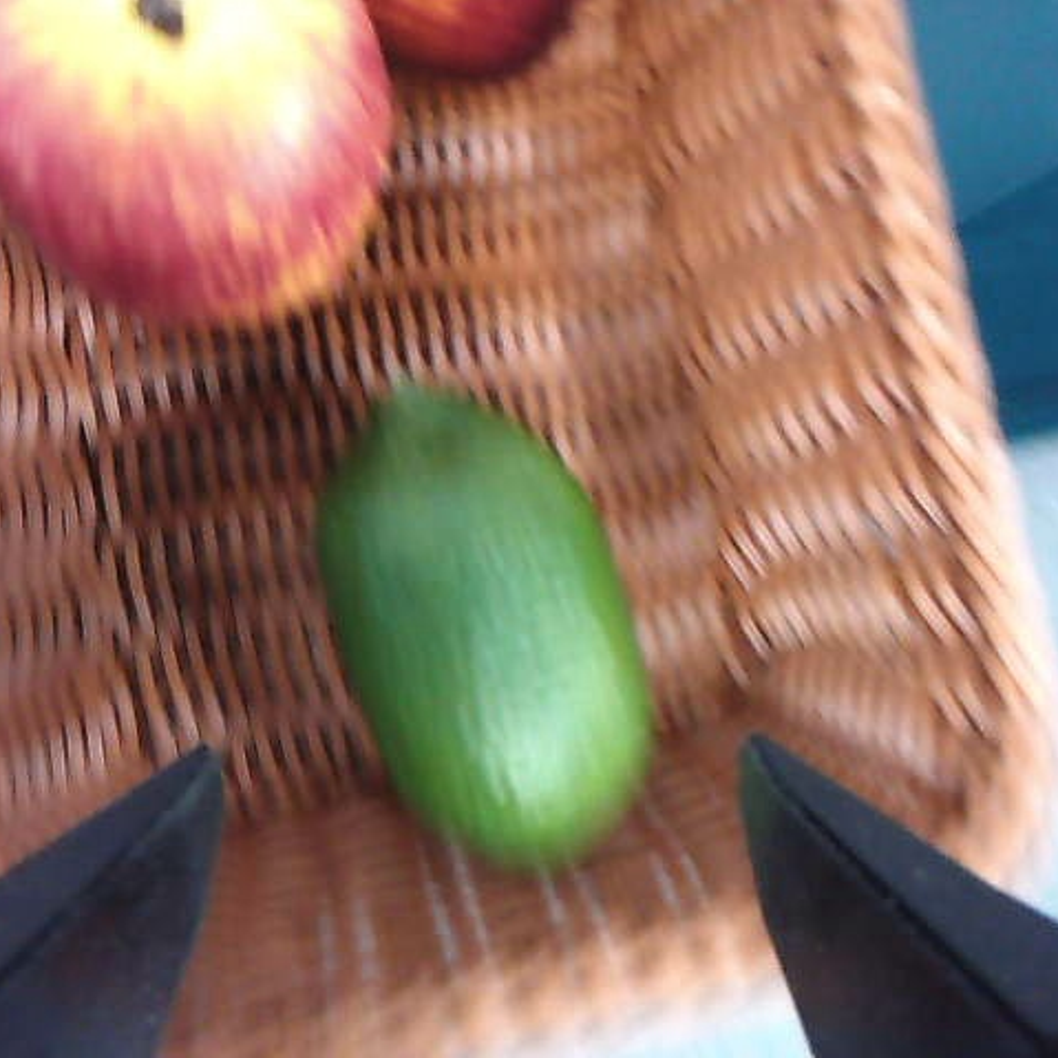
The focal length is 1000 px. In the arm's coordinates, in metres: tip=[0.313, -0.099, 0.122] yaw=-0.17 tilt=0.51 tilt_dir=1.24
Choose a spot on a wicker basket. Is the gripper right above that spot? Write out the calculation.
Wicker basket: pixel (802, 442)
Spot straight below the gripper: (469, 747)
Error right in the picture ≈ 0.067 m
Error up in the picture ≈ 0.056 m
Picture right, in the arm's axes = (cos(yaw), sin(yaw)) = (cos(-0.17), sin(-0.17)) = (0.986, -0.169)
Picture up, in the arm's axes = (-sin(yaw), cos(yaw)) = (0.169, 0.986)
Move = error right × picture right + error up × picture up = 0.067 × (0.986, -0.169) + 0.056 × (0.169, 0.986) = (0.076, 0.044) m
Target = tip + move = (0.313, -0.099) + (0.076, 0.044) = (0.389, -0.055) m
Length of the move = √(0.076² + 0.044²) = 0.088 m
Lined up (within 0.02 m)? 0.088 ≥ 0.02, so no
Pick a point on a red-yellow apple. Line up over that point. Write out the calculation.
Red-yellow apple: pixel (171, 144)
Spot straight below the gripper: (469, 747)
Error right in the picture ≈ -0.045 m
Error up in the picture ≈ 0.091 m
Picture right, in the arm's axes = (cos(yaw), sin(yaw)) = (cos(-0.17), sin(-0.17)) = (0.986, -0.169)
Picture up, in the arm's axes = (-sin(yaw), cos(yaw)) = (0.169, 0.986)
Move = error right × picture right + error up × picture up = -0.045 × (0.986, -0.169) + 0.091 × (0.169, 0.986) = (-0.029, 0.097) m
Target = tip + move = (0.313, -0.099) + (-0.029, 0.097) = (0.284, -0.002) m
Length of the move = √((-0.029)² + 0.097²) = 0.101 m
Lined up to begin with (within 0.02 m)? 0.101 ≥ 0.02, so no
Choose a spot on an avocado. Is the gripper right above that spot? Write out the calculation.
Avocado: pixel (482, 626)
Spot straight below the gripper: (469, 747)
Error right in the picture ≈ 0.003 m
Error up in the picture ≈ 0.020 m
Picture right, in the arm's axes = (cos(yaw), sin(yaw)) = (cos(-0.17), sin(-0.17)) = (0.986, -0.169)
Picture up, in the arm's axes = (-sin(yaw), cos(yaw)) = (0.169, 0.986)
Move = error right × picture right + error up × picture up = 0.003 × (0.986, -0.169) + 0.020 × (0.169, 0.986) = (0.006, 0.019) m
Target = tip + move = (0.313, -0.099) + (0.006, 0.019) = (0.319, -0.080) m
Length of the move = √(0.006² + 0.019²) = 0.01992 m
Lined up (within 0.02 m)? 0.01992 < 0.02, so yes
